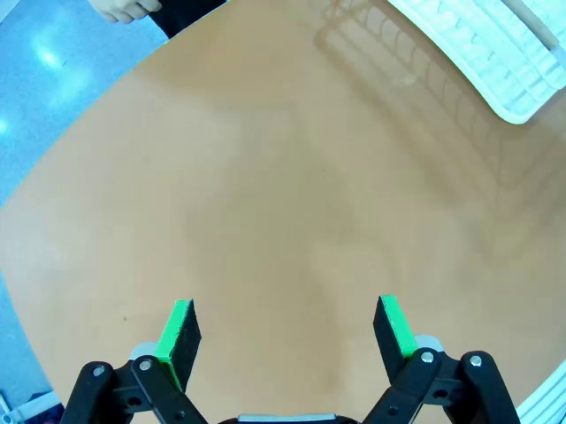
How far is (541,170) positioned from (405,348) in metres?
0.32

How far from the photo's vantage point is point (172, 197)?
0.32m

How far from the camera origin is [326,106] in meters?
0.31

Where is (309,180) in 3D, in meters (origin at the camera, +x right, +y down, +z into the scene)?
(0.026, -0.034, 0.301)

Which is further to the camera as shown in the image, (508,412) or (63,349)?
(63,349)

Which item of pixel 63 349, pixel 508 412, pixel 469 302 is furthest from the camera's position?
pixel 63 349

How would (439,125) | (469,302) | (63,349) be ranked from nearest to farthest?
(469,302), (439,125), (63,349)

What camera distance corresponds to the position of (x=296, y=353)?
0.937 ft

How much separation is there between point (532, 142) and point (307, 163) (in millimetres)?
262

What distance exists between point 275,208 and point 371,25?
0.780 ft

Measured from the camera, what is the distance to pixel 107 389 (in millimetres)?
81

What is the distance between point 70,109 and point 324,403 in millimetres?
1650

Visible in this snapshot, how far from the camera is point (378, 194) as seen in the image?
292mm

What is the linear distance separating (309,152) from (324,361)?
0.20 m

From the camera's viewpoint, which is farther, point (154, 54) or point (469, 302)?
point (154, 54)

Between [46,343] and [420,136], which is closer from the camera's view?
[420,136]

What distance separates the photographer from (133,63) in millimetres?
1266

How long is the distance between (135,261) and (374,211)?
0.815 feet

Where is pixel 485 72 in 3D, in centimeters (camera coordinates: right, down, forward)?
(23.0, -16.3, 28.5)

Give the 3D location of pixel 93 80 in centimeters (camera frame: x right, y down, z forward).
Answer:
(-92.9, -66.8, 128.3)

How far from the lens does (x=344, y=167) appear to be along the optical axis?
0.30 meters

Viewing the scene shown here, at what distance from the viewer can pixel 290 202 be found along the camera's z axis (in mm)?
301

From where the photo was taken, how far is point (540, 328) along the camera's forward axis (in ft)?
0.83
